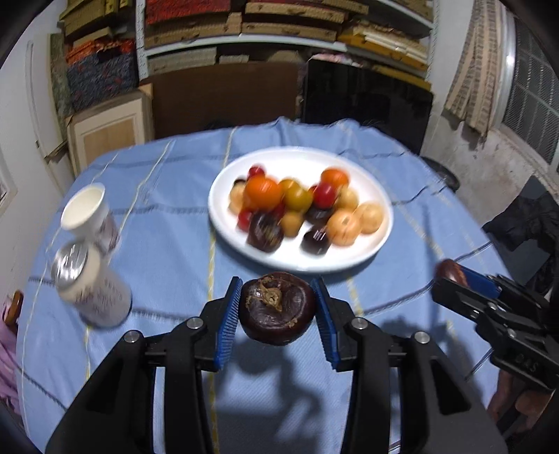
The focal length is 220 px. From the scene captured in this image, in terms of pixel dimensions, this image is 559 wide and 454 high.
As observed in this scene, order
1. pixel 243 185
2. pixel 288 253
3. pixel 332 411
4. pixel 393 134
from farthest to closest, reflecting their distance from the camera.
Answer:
1. pixel 393 134
2. pixel 243 185
3. pixel 288 253
4. pixel 332 411

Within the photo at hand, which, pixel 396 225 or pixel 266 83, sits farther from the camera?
pixel 266 83

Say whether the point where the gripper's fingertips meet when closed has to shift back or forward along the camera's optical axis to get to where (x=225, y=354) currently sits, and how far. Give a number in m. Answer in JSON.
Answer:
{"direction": "back", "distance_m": 0.056}

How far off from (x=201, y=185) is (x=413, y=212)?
37.7cm

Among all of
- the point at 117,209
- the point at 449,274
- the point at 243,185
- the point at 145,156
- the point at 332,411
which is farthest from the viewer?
the point at 145,156

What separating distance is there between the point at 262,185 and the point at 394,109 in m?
1.385

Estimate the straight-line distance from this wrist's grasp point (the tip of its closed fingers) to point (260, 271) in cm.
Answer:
11.1

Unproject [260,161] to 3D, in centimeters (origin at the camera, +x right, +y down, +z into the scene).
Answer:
(-2.8, -11.7, 35.5)

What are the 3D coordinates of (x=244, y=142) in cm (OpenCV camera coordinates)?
(-7.3, -20.1, 45.8)

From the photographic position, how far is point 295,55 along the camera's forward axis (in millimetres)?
959

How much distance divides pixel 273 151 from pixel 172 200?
19.4cm

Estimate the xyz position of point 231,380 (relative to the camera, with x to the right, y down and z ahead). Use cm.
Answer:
(-4.1, 13.7, 15.9)

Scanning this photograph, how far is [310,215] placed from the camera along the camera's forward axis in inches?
10.86

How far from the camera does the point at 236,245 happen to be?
22.3cm

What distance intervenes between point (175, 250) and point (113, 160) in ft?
1.275

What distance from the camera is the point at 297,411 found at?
0.460 feet

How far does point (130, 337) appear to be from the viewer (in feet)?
0.211

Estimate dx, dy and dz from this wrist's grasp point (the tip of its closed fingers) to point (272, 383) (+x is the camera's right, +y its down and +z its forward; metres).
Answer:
(-0.003, 0.104, 0.029)

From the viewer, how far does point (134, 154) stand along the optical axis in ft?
1.411

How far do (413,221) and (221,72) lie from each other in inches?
45.04

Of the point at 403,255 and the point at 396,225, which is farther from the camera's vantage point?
the point at 396,225

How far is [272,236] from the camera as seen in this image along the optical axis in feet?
0.786

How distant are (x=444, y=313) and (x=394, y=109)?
1.385m

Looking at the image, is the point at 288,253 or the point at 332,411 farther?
the point at 288,253

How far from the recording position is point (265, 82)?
3.227ft

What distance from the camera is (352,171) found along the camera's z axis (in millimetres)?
346

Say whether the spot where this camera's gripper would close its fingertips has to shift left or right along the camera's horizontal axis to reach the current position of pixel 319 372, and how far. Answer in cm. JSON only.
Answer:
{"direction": "right", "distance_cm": 4.1}
